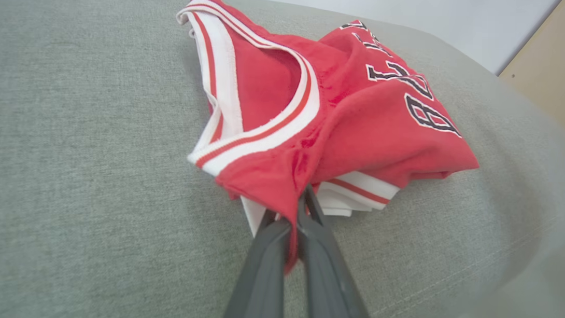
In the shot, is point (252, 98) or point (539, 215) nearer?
point (252, 98)

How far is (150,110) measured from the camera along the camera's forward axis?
16.2 cm

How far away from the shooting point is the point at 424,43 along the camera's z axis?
1.594 feet

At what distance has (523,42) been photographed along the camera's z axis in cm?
107.4

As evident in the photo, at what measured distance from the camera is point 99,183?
0.408ft

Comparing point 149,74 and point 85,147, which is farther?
point 149,74

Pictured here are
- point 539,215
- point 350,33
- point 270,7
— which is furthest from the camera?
point 270,7

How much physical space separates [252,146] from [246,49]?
0.099 m

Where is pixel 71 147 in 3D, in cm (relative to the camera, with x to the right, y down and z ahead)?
(-11.3, -0.7, 13.1)

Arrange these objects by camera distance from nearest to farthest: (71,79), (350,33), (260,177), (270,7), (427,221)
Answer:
(260,177) → (71,79) → (427,221) → (350,33) → (270,7)

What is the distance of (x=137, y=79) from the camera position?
0.175 metres

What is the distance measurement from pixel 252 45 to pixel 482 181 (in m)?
0.244

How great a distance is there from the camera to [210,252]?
12.2cm

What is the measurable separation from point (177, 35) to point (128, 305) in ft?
0.709

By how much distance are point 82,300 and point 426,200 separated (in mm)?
221

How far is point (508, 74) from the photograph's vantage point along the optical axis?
3.754 ft

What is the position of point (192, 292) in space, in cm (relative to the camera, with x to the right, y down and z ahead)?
(-4.2, 6.2, 11.0)

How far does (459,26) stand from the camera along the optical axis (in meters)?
0.875

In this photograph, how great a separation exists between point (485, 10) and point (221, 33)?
3.630ft

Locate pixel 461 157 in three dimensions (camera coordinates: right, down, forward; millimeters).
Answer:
(133, -1, 183)

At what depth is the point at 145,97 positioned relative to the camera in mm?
167

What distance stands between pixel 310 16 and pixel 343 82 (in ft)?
0.851

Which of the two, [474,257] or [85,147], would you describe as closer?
[85,147]
